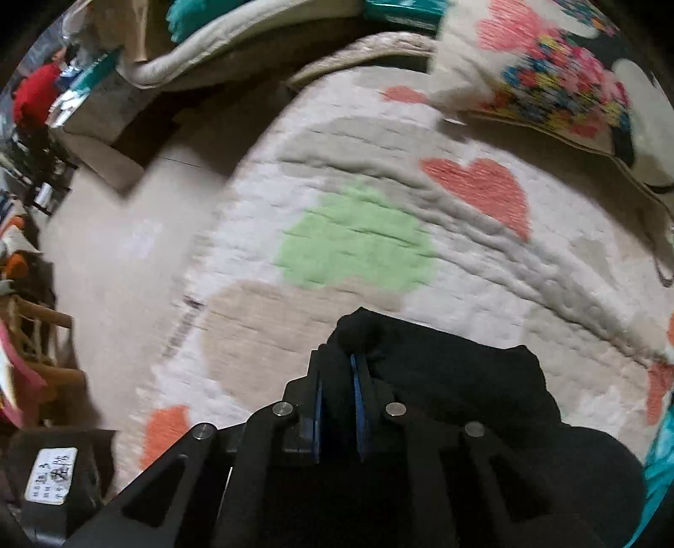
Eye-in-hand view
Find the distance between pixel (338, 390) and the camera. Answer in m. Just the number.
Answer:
0.096
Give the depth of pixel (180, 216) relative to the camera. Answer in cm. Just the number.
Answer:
64.8
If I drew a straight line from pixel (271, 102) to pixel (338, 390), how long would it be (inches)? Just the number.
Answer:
39.4
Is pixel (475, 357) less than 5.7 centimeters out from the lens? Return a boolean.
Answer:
false
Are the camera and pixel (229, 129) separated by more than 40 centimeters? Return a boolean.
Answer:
true
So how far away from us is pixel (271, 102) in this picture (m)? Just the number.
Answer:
0.745
